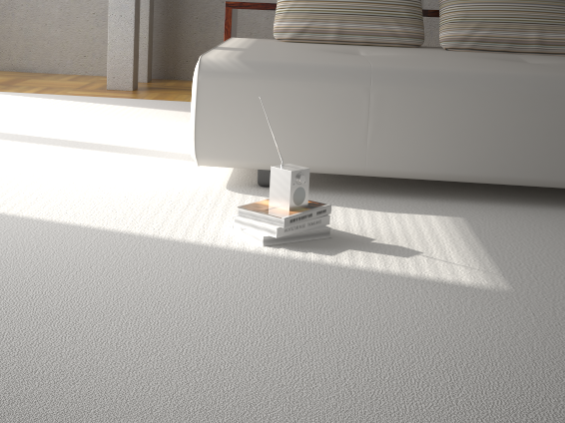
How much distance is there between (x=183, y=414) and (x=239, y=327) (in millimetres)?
452

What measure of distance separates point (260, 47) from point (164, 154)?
26.7 inches

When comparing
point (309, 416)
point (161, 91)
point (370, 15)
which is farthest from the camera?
point (161, 91)

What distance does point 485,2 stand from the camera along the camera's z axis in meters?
4.52

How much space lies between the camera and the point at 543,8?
4.49m

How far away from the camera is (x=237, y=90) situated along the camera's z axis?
340 cm

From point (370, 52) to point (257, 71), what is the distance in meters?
1.02

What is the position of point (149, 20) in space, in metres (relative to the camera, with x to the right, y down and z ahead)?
(-1.07, -1.53, 6.92)

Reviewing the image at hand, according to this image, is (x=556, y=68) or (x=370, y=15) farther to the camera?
(x=370, y=15)

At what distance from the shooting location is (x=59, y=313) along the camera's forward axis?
2.12 m

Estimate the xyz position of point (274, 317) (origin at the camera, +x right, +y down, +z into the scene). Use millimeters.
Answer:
(-23, 256, 2198)

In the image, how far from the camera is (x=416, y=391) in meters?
1.86

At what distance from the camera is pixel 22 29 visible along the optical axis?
7.31 m

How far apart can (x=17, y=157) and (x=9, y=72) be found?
3749 mm

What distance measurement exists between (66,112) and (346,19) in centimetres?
184

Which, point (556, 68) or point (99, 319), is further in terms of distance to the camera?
point (556, 68)

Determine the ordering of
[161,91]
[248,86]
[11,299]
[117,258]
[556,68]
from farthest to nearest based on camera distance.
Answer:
1. [161,91]
2. [556,68]
3. [248,86]
4. [117,258]
5. [11,299]

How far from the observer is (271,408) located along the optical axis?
68.5 inches

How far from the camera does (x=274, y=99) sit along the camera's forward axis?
3.40 metres

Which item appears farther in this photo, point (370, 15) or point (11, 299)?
point (370, 15)

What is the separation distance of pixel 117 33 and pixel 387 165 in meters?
3.51

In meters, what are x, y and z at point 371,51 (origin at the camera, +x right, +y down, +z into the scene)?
(0.43, -0.78, 4.27)

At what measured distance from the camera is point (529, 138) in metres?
3.41
